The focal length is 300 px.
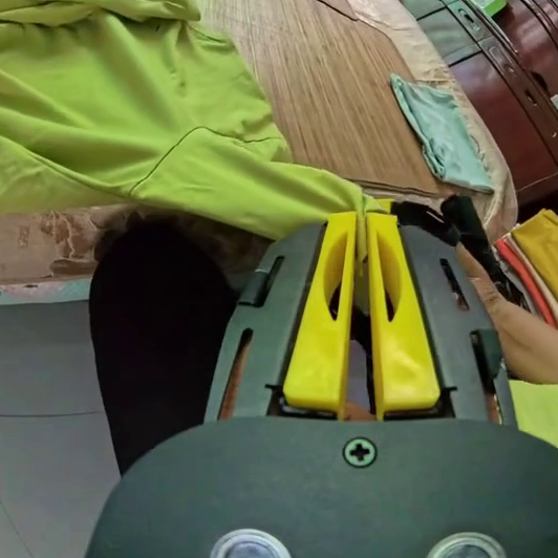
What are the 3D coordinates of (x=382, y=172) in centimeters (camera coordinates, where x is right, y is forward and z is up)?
(24.3, 64.5, 25.4)

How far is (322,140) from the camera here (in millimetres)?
587

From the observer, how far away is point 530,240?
78.1 cm

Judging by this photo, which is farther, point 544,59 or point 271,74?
point 544,59

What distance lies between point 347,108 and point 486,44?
3.929ft

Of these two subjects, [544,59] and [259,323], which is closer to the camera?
[259,323]

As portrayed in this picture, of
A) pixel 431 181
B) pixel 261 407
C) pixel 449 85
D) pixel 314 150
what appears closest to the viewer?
pixel 261 407

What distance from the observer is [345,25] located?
874 millimetres

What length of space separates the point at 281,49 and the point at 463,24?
1345 mm

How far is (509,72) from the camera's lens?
89.6 centimetres

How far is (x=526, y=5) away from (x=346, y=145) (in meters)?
1.76

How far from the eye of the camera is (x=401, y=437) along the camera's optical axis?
2.06 inches

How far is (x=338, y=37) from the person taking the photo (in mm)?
806

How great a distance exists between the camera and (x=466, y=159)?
2.954 feet

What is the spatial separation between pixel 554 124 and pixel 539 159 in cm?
20.9

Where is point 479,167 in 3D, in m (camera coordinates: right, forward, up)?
(0.791, 0.927, 0.433)

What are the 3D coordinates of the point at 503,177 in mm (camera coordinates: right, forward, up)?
(918, 921, 398)

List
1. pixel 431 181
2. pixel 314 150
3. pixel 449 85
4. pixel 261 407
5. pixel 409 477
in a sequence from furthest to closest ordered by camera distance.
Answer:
1. pixel 449 85
2. pixel 431 181
3. pixel 314 150
4. pixel 261 407
5. pixel 409 477

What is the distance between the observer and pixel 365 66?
820 millimetres

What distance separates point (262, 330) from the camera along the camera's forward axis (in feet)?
0.28

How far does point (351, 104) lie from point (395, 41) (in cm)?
94.7

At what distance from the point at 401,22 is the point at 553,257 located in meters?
1.52

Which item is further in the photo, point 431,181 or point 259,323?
point 431,181
